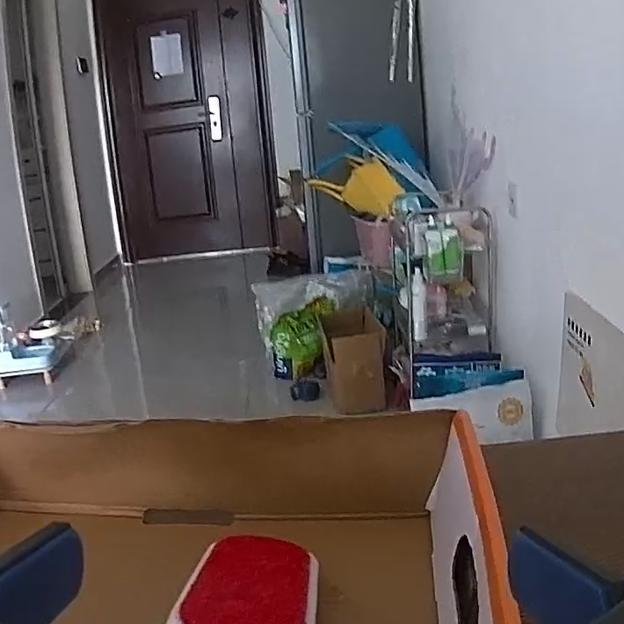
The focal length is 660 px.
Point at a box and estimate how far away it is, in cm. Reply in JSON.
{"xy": [356, 337], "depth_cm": 212.3}
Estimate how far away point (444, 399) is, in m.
1.592
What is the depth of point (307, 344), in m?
2.463
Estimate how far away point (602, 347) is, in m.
1.133
